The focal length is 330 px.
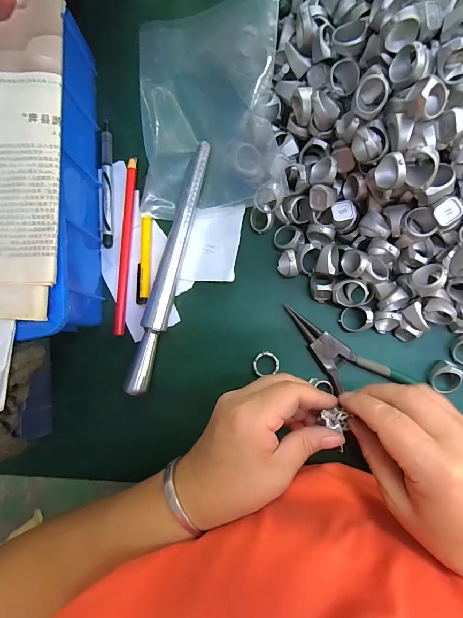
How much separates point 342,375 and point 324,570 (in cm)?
15.8

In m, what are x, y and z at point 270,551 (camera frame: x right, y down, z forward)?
(0.023, 0.138, 0.176)

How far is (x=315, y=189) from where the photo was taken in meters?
0.277

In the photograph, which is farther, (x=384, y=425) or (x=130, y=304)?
(x=130, y=304)

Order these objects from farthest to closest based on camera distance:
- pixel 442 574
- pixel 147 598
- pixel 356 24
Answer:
pixel 356 24, pixel 442 574, pixel 147 598

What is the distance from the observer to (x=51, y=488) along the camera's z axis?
1.172 metres

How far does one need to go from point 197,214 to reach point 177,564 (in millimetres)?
275

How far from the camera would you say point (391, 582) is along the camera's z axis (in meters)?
0.173

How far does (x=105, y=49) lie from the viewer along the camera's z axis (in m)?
0.347

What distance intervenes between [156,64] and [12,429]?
34.9 centimetres

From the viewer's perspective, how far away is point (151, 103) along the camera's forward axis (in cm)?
33.5

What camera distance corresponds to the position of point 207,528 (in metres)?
0.196

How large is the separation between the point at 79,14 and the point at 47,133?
0.208 m

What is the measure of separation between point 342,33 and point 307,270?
182 mm

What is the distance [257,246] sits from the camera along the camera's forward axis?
1.039ft

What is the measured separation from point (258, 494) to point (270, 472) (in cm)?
1.4

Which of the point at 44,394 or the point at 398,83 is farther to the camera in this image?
the point at 44,394

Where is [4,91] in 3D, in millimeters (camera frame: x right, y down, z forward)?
(-146, -140, 235)

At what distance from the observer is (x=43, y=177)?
0.758 feet

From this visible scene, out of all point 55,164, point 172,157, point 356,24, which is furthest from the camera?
point 172,157

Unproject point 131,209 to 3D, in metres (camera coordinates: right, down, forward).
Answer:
(-0.093, -0.093, 0.327)

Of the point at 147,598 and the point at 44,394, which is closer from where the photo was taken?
the point at 147,598

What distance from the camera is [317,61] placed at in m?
0.283
